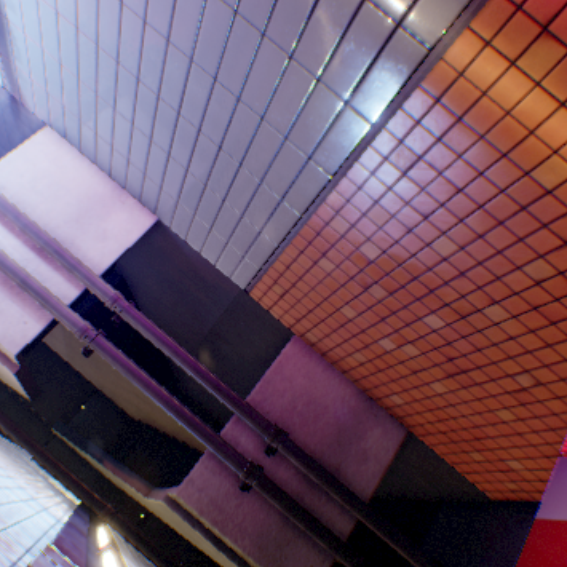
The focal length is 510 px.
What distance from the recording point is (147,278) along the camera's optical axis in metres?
8.99

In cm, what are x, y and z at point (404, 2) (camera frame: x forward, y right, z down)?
(338, 74, -175)

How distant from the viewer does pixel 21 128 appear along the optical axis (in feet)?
25.1

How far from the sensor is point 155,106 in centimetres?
541

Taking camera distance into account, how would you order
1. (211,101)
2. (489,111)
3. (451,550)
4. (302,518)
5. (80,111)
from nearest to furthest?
(489,111) < (211,101) < (302,518) < (80,111) < (451,550)

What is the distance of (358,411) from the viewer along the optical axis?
23.4 ft

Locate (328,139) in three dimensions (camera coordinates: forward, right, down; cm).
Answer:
(442, 35, -120)

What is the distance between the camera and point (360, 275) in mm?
5476

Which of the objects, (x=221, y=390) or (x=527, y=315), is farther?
(x=221, y=390)

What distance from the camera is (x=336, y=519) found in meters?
6.48

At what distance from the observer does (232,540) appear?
19.5ft

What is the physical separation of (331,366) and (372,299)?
1.92m

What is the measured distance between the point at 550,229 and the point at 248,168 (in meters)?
2.77

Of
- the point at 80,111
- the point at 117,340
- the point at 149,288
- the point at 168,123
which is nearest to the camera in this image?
the point at 168,123

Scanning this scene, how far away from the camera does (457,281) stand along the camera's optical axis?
4.76 metres

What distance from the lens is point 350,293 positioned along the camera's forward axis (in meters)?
5.80

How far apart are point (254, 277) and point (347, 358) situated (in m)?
1.64

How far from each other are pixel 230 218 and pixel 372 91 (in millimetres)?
2642

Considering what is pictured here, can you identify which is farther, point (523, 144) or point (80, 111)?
point (80, 111)

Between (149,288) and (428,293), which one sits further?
(149,288)

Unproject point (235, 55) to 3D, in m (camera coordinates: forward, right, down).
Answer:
(4.33, -0.42, -1.90)

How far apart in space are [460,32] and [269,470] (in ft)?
16.8

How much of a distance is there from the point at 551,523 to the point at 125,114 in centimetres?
551
